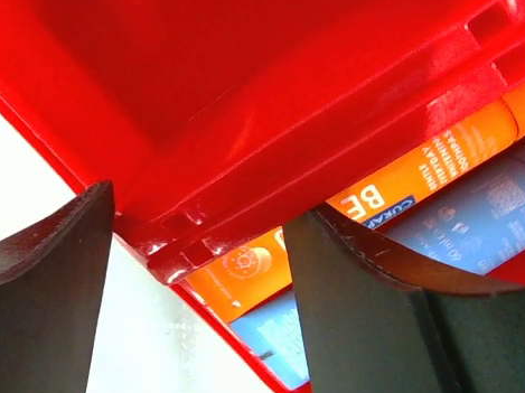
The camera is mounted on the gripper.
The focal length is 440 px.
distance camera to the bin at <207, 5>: 0.171 metres
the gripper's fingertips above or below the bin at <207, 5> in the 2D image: below
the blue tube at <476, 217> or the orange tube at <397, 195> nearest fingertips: the orange tube
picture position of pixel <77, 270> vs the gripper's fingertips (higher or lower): lower
